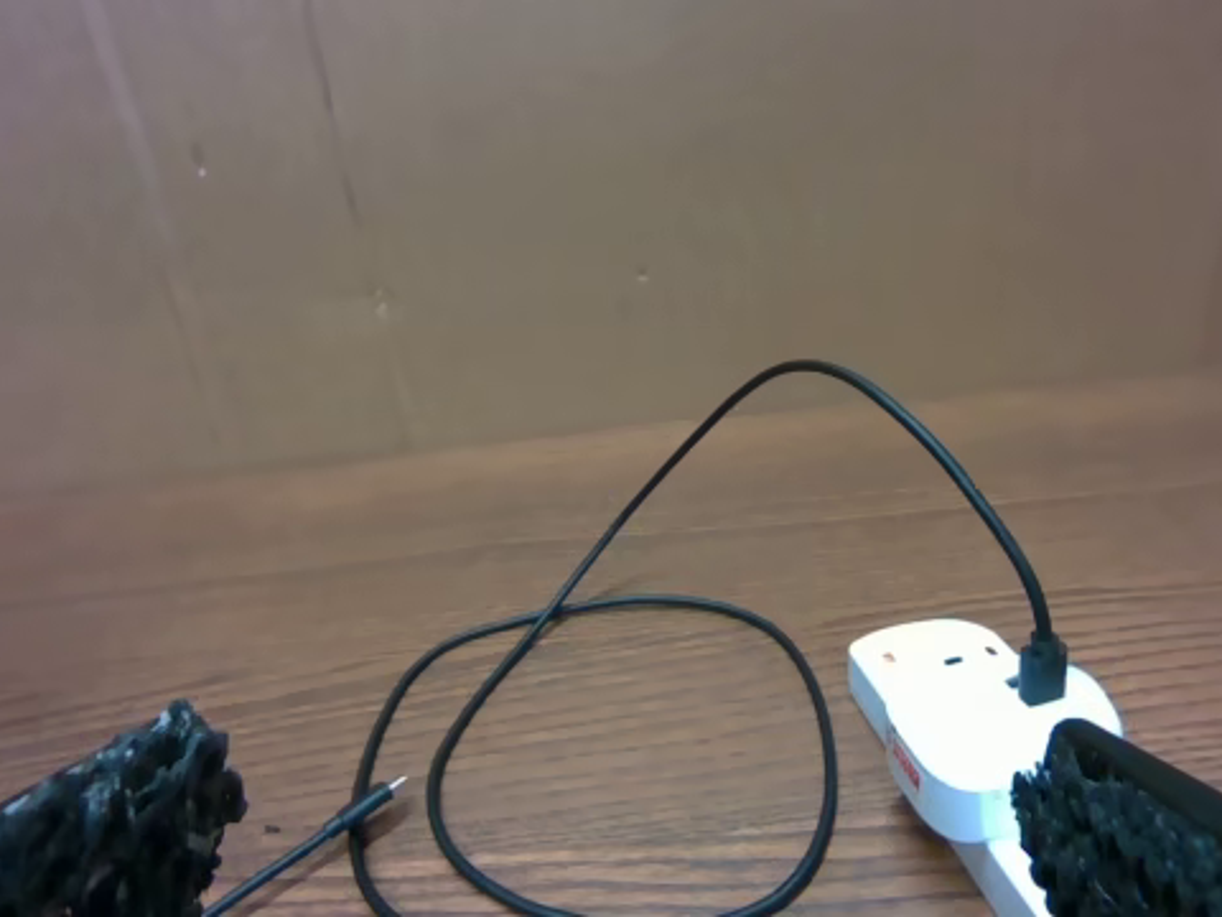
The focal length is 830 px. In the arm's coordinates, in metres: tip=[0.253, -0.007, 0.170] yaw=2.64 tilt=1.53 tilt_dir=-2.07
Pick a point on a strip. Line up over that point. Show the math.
Strip: pixel (935, 701)
Where the gripper would land: below the picture
Gap right in the picture ≈ 0.083 m
Gap up in the picture ≈ 0.138 m
Picture right, in the arm's axes = (cos(yaw), sin(yaw)) = (cos(2.64), sin(2.64)) = (-0.877, 0.481)
Picture up, in the arm's axes = (-sin(yaw), cos(yaw)) = (-0.481, -0.877)
Move = gap right · picture right + gap up · picture up = 0.083 · (-0.877, 0.481) + 0.138 · (-0.481, -0.877) = (-0.139, -0.081) m
New position = tip + move = (0.253, -0.007) + (-0.139, -0.081) = (0.114, -0.088) m
Distance to move = √((-0.139)² + (-0.081)²) = 0.161 m
Lined up already (within 0.02 m)? 0.161 ≥ 0.02, so no
